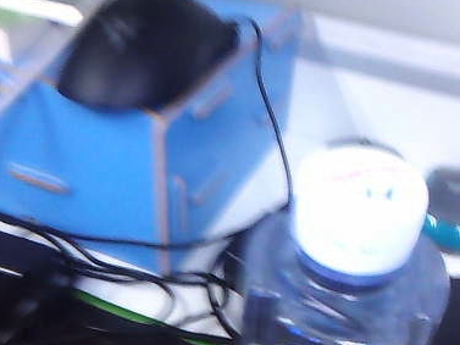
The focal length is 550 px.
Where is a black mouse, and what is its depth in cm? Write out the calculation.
Pixel: (149, 45)
Opposite edges: (85, 21), (198, 89)
Size in the image = √((198 - 85)² + (89 - 21)²) = 132 px
True size ≈ 6.9 cm
Depth = focal length · true size / size in the image = 550 · 6.9 / 132 = 28.8 cm
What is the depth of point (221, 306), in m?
0.331
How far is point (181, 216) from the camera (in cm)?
32.7
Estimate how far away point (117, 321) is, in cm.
32.3
